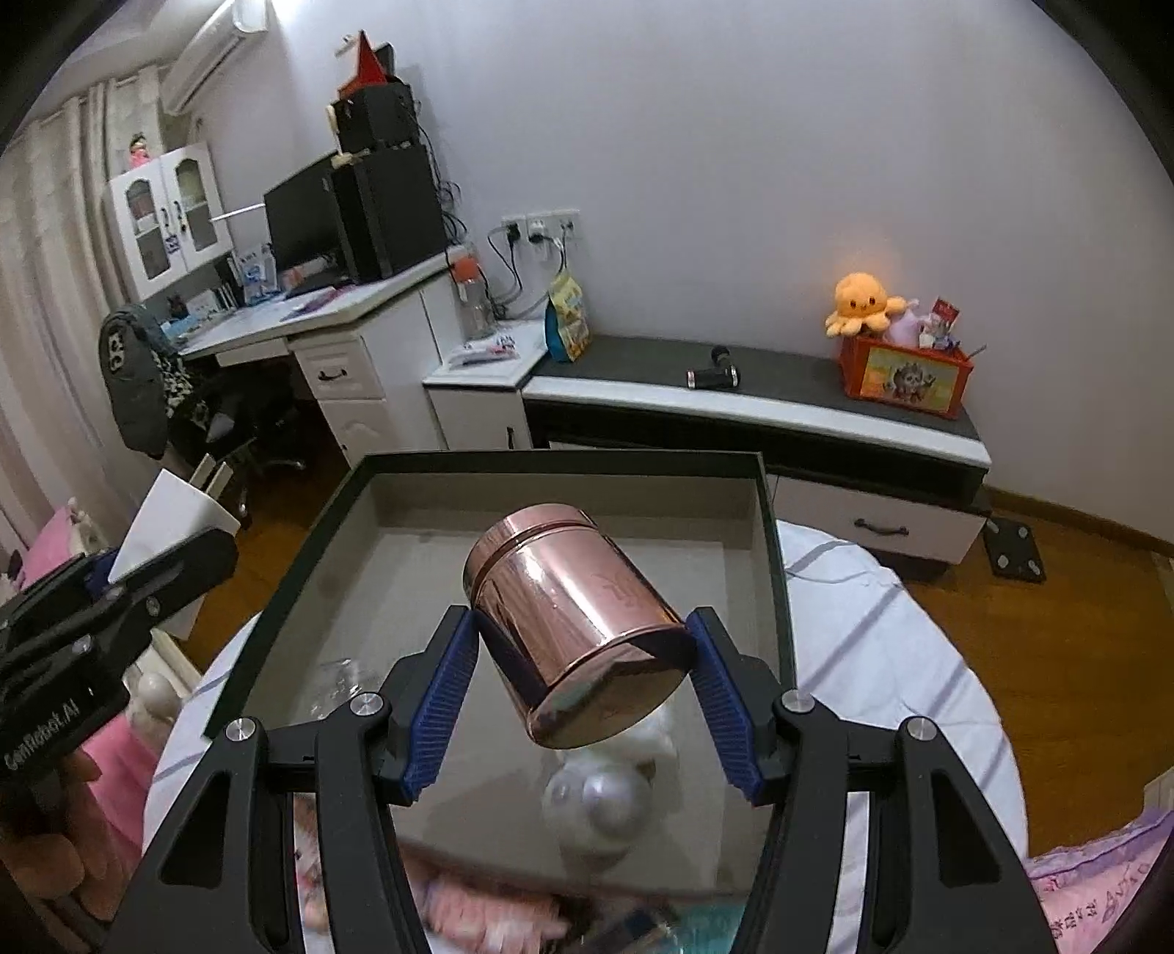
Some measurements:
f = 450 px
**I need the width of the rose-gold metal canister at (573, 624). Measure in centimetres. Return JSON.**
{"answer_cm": 4.0}

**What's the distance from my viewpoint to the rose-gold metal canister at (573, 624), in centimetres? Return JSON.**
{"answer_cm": 9.1}

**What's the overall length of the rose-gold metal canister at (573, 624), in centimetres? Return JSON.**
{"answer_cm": 6.3}

